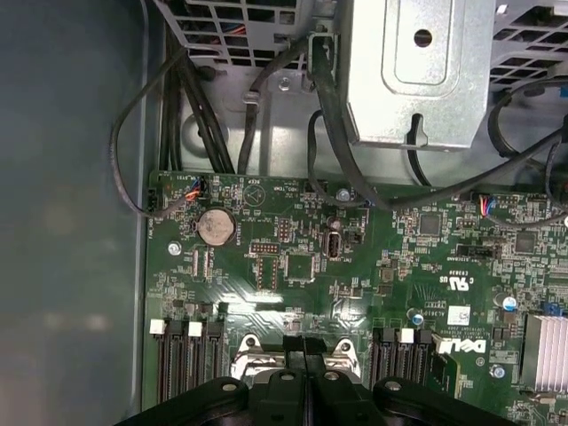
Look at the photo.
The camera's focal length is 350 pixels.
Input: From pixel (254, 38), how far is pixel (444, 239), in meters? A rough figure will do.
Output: 0.15
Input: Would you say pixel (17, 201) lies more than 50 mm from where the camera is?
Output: Yes
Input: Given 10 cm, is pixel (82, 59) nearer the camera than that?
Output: No
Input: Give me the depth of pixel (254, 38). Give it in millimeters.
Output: 168
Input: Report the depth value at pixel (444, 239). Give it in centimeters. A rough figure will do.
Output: 21
